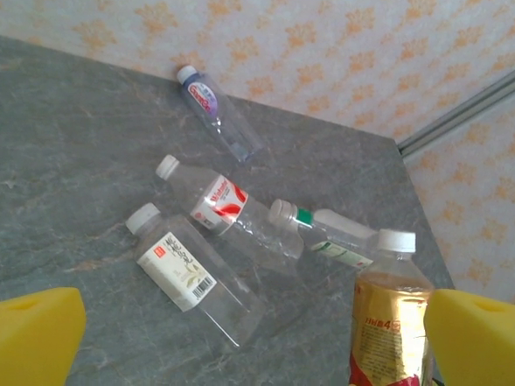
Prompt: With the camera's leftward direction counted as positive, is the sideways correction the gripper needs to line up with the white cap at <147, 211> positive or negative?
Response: positive

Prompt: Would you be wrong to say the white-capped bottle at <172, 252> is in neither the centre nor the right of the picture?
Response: no

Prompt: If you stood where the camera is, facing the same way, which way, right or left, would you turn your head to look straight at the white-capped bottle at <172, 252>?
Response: left

